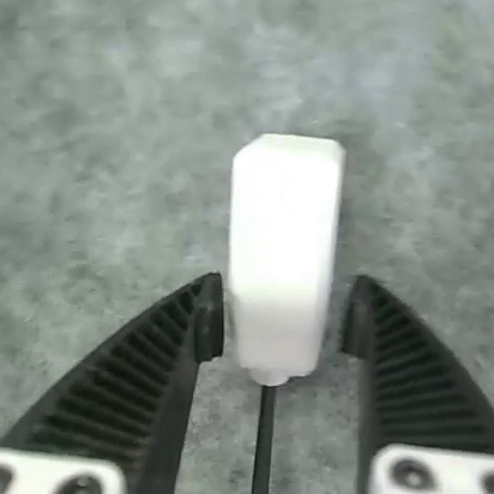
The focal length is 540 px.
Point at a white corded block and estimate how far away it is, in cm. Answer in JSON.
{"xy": [285, 176], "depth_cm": 11.3}
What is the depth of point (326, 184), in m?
0.113
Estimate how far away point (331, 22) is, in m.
0.134
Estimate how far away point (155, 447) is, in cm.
8.3
